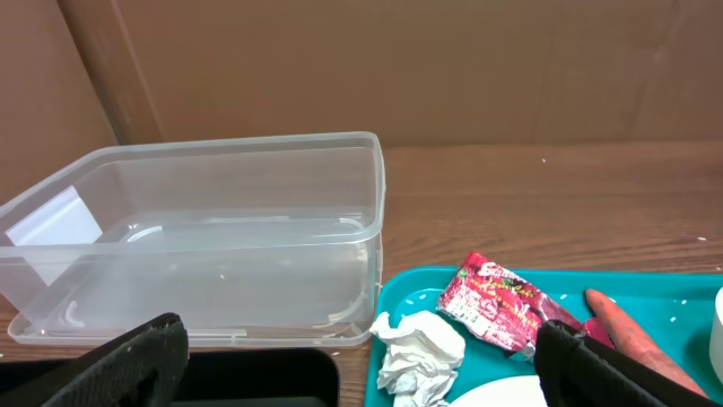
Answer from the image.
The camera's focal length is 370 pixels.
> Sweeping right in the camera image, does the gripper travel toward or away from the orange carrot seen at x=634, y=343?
toward
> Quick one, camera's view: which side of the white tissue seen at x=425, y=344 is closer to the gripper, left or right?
left
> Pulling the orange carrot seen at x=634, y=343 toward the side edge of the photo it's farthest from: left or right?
left
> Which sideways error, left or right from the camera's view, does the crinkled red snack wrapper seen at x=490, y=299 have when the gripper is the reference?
right
